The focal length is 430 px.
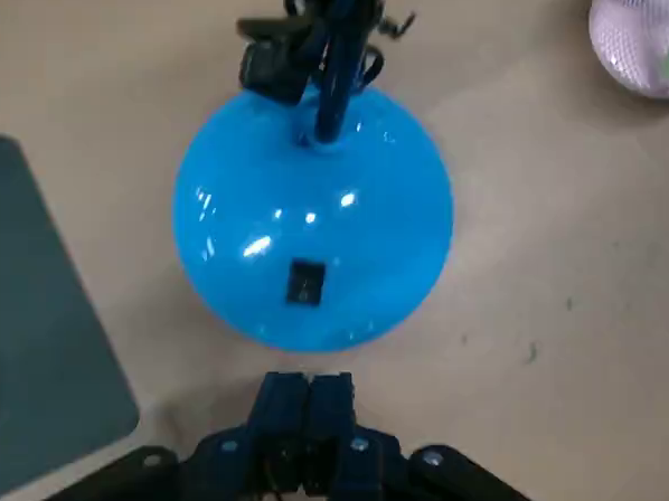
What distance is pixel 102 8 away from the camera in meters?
0.227

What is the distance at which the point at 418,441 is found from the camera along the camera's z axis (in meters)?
0.215

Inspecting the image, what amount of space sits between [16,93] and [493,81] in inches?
9.79

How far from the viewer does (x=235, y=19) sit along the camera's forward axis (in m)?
0.230

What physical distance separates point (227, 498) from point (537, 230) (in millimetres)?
207

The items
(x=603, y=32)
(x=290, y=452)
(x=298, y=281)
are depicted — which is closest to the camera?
(x=290, y=452)

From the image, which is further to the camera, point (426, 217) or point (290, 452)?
point (426, 217)

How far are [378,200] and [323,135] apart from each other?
0.145 ft

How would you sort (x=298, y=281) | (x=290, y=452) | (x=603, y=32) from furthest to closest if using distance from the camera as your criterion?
(x=603, y=32) → (x=298, y=281) → (x=290, y=452)

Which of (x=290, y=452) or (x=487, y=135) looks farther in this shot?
(x=487, y=135)

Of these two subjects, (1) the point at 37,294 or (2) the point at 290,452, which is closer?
(2) the point at 290,452

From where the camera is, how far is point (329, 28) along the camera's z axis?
0.406 ft

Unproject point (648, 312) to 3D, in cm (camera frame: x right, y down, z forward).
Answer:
(16.9, 3.3, 22.9)

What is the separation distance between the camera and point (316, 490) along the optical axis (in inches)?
4.32

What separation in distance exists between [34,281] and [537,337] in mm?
256

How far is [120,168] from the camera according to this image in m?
0.219

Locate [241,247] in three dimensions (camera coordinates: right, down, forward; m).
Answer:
(-0.045, -0.001, 0.210)

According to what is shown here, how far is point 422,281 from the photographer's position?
21.2 cm

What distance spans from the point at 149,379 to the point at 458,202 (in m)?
0.180

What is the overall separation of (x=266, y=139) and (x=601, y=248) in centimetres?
18.5

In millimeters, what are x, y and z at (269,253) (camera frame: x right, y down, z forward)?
(-32, 1, 211)

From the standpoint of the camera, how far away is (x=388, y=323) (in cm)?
21.0

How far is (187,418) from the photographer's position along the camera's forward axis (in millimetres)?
209
